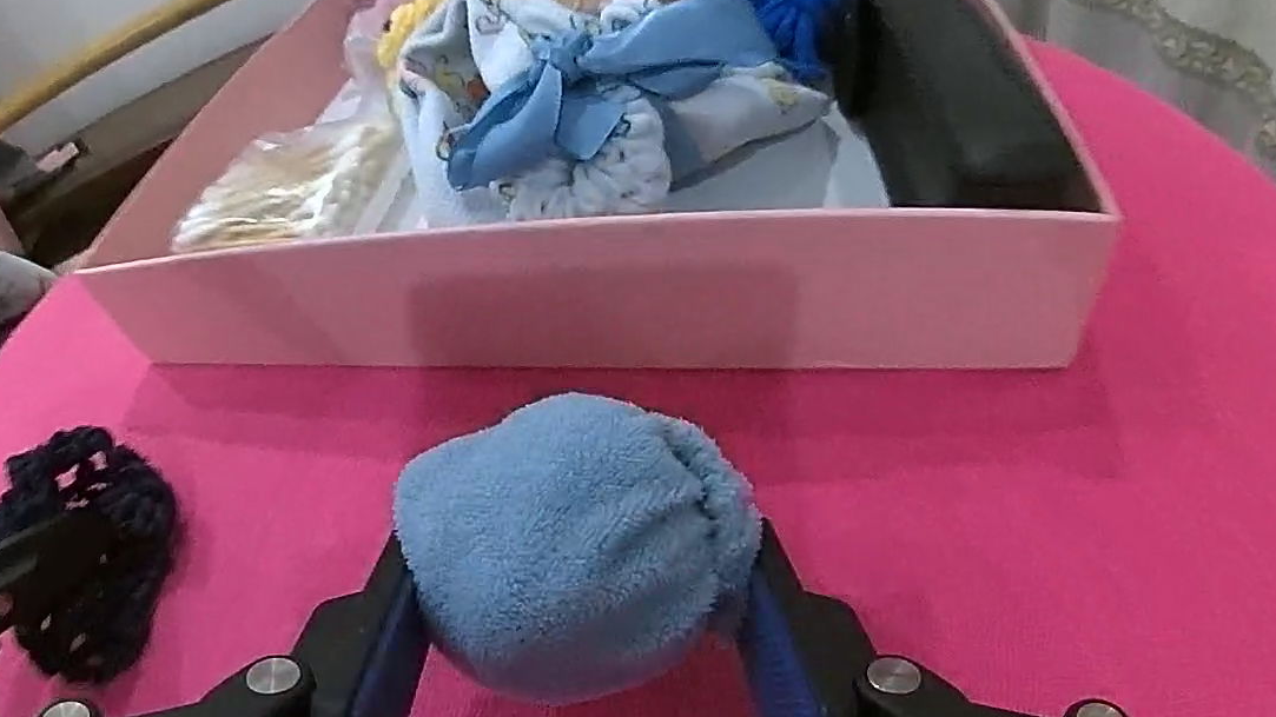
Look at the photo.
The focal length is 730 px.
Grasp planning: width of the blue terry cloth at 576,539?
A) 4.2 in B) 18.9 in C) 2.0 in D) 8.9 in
C
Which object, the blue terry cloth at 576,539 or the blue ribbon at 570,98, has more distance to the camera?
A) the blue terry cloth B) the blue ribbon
B
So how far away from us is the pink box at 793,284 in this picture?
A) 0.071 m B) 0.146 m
B
